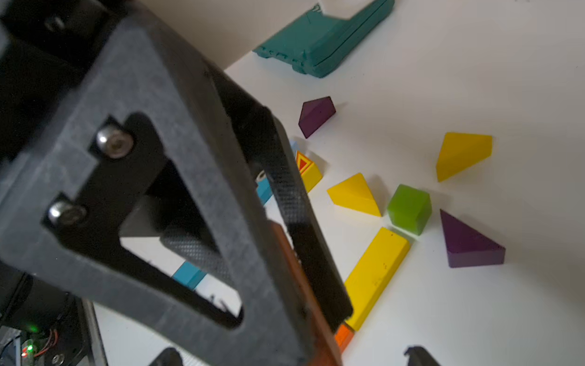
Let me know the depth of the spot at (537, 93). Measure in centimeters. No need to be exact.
34cm from the camera.
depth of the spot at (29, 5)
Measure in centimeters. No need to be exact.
Maybe 7cm.
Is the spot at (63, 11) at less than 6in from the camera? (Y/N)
Y
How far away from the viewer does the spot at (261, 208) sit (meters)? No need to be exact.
The spot at (261, 208) sits about 0.07m away.
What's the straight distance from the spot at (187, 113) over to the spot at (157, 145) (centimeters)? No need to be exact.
They're about 2cm apart.
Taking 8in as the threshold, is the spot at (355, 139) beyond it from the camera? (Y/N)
Y
